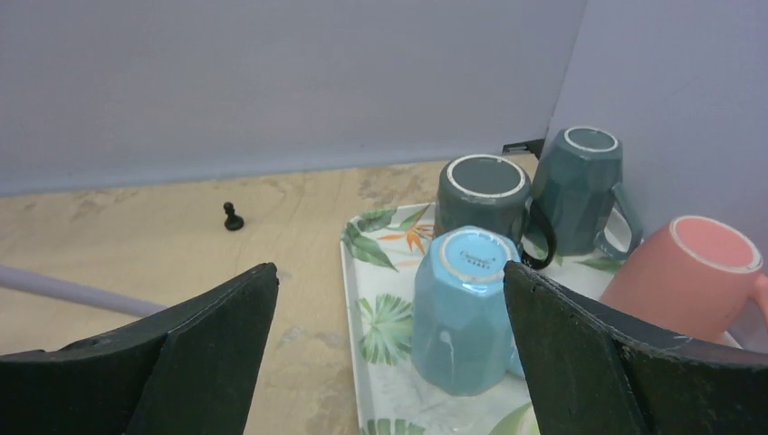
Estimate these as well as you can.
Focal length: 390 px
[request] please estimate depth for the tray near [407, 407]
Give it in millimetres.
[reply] 290 millimetres
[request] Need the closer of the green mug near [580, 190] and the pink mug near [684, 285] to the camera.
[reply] the pink mug
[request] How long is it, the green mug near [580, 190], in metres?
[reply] 0.124 metres
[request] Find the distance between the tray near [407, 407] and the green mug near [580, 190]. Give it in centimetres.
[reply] 24.0 centimetres
